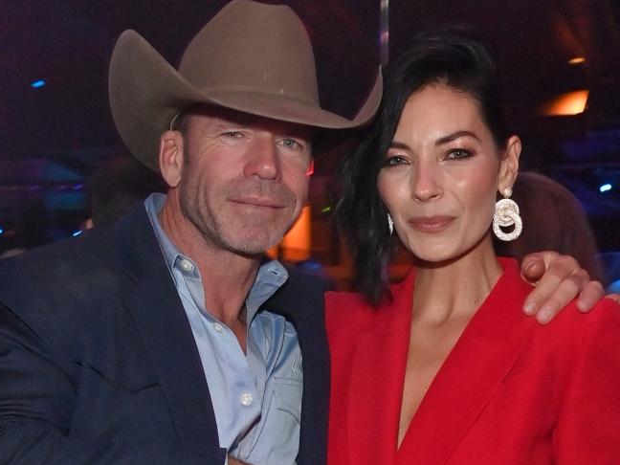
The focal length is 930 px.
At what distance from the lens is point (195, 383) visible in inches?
59.6

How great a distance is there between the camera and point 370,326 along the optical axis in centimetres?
194

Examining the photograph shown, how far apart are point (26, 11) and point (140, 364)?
537 cm

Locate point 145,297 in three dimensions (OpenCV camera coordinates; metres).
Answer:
(-0.28, 0.11, 1.59)

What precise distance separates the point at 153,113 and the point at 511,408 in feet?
2.96

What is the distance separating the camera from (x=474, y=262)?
6.20ft

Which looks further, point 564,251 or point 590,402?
point 564,251

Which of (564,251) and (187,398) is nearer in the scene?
(187,398)

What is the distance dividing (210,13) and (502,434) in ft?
16.5

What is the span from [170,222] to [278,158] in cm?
25

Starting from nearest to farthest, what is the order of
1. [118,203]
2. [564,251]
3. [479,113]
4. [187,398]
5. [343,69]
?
[187,398] < [479,113] < [564,251] < [118,203] < [343,69]

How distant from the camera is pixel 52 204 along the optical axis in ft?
21.4

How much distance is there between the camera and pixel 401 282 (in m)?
2.06

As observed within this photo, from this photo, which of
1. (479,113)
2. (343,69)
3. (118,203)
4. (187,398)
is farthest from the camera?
(343,69)

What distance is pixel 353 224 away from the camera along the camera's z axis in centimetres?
209

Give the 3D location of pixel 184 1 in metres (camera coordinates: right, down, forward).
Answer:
(-0.84, -1.55, 6.27)

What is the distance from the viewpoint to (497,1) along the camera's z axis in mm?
6274

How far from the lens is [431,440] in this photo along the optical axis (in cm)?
165

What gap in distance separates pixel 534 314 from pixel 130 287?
0.73 m

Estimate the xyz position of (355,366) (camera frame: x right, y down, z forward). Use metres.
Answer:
(0.09, 0.27, 1.84)

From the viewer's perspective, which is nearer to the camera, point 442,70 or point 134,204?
point 442,70

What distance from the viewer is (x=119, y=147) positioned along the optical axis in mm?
6550

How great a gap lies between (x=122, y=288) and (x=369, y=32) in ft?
15.5
